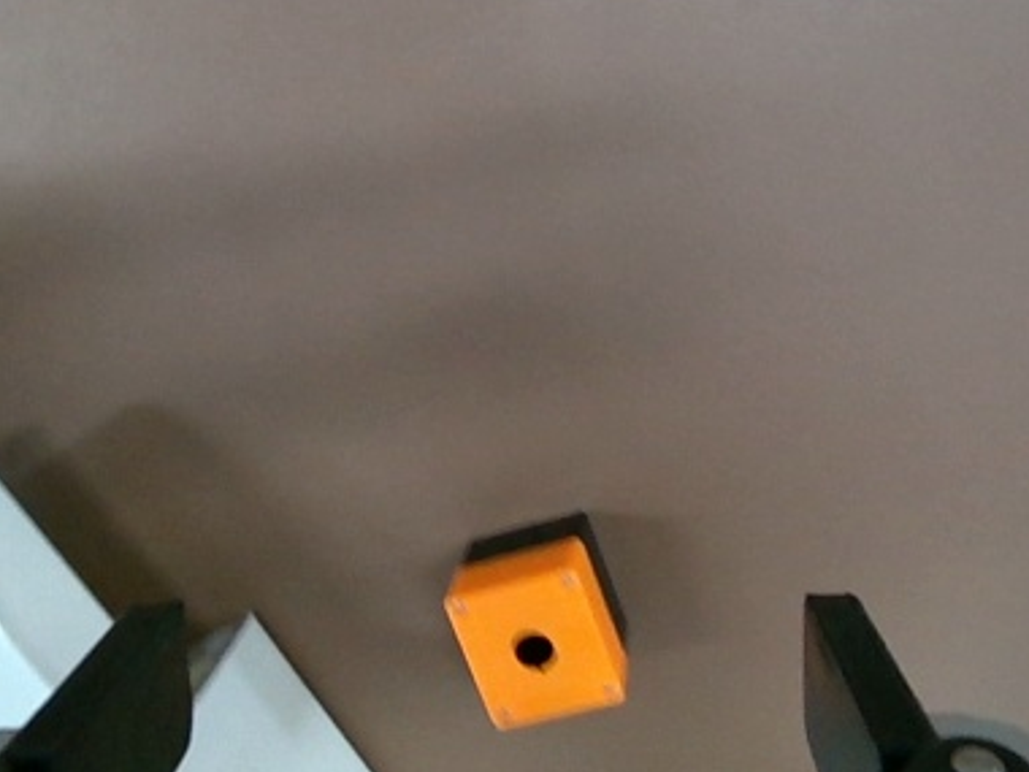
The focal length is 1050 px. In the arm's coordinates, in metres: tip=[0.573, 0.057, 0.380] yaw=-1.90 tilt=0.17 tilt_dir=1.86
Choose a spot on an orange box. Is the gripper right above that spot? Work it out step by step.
Orange box: pixel (534, 608)
Where the gripper would land: (641, 192)
Offset right in the picture ≈ -0.049 m
Offset up in the picture ≈ -0.203 m
Picture right, in the arm's axes = (cos(yaw), sin(yaw)) = (cos(-1.90), sin(-1.90)) = (-0.323, -0.946)
Picture up, in the arm's axes = (-sin(yaw), cos(yaw)) = (0.946, -0.323)
Move = offset right * picture right + offset up * picture up = -0.049 * (-0.323, -0.946) + (-0.203) * (0.946, -0.323) = (-0.176, 0.112) m
Target = tip + move = (0.573, 0.057) + (-0.176, 0.112) = (0.397, 0.169) m
Length of the move = sqrt((-0.176)^2 + 0.112^2) = 0.209 m
Lined up (within 0.02 m)? 0.209 >= 0.02, so no
